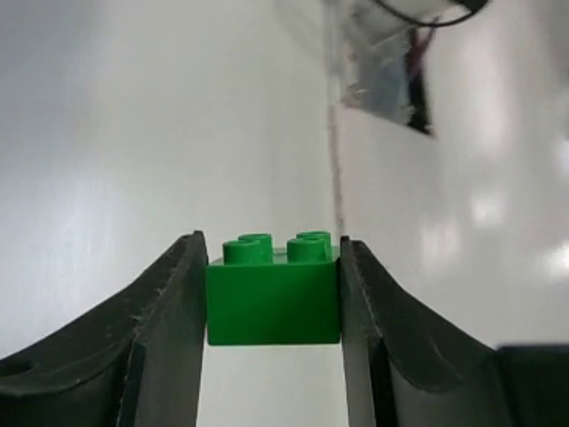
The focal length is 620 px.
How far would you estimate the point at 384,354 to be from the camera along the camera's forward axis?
0.080m

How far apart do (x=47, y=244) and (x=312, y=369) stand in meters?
0.180

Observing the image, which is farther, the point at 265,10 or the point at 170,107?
the point at 265,10

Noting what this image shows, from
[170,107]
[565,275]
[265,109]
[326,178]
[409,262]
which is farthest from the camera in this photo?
[565,275]

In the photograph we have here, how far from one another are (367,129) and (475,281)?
0.171m

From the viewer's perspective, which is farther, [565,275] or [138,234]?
[565,275]

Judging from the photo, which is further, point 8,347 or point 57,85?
point 57,85

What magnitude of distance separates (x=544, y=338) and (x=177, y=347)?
0.574 m

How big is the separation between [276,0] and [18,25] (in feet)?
0.644

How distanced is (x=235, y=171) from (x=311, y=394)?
0.143 meters

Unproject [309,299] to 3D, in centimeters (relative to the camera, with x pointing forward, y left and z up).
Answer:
(14.1, -0.6, -1.9)

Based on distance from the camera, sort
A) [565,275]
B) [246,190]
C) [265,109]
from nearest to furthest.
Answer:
[246,190] < [265,109] < [565,275]

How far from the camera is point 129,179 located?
324 mm

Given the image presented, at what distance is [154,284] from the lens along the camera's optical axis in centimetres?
11.3

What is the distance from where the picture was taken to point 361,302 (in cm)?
10.3

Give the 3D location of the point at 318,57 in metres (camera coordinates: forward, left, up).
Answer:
(0.457, -0.026, 0.118)

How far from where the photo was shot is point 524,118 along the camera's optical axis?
2.257 feet

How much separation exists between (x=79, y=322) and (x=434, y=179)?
1.513 feet

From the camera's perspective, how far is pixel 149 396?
0.090 meters

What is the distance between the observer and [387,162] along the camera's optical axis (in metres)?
0.482

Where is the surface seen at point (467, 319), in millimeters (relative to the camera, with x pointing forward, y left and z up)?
(511, -153, -87)

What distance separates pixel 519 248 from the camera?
60.8 centimetres

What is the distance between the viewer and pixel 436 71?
572 millimetres
